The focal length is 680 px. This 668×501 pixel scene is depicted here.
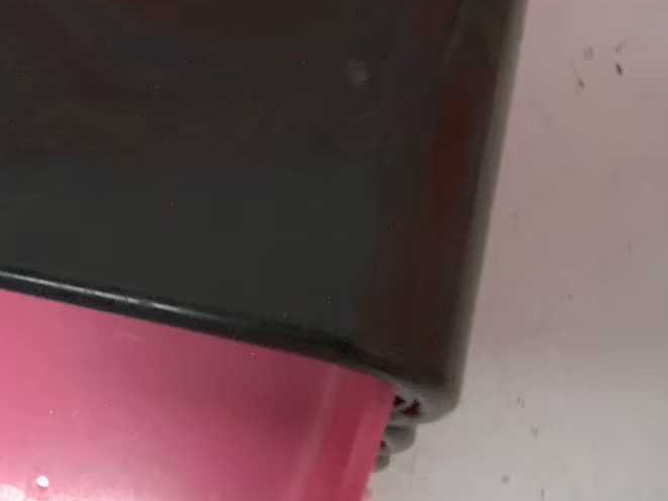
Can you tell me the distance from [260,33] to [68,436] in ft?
0.394

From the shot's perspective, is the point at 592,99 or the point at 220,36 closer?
the point at 220,36

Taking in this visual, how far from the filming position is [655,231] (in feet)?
1.189

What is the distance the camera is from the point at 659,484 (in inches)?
12.67

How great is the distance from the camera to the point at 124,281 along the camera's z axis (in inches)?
5.93

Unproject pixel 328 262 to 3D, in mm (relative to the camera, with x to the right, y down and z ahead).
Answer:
(-3, 3, 157)

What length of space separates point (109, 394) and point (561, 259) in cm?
22.9

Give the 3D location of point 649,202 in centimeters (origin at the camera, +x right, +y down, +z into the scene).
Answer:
(13.0, -1.6, 36.7)

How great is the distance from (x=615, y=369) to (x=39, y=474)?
250 mm

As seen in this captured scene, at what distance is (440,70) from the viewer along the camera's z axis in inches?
6.95

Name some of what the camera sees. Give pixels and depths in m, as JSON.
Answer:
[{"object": "drawer", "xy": [48, 427], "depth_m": 0.194}]

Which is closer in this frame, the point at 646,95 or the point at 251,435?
the point at 251,435

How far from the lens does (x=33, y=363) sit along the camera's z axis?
0.197 m

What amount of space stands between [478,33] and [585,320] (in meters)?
0.194

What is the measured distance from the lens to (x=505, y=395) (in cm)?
33.1

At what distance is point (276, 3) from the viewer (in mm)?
181

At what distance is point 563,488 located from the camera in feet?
1.045
